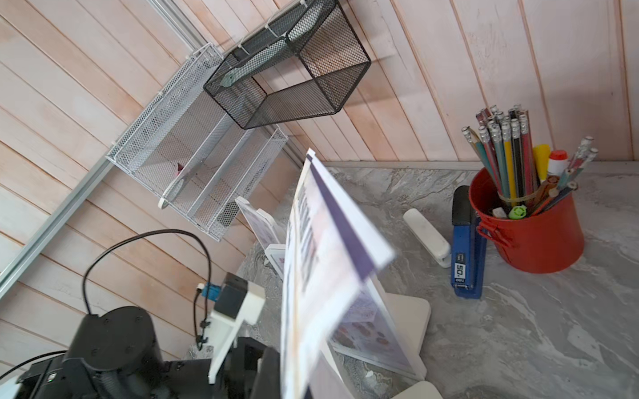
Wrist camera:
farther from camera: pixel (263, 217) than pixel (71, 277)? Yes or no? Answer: No.
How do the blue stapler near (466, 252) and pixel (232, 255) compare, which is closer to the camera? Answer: The nearer one is the blue stapler near (466, 252).
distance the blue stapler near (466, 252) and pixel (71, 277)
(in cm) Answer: Straight line: 80.7 cm.
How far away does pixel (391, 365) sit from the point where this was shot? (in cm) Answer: 44.3 cm, roughly.
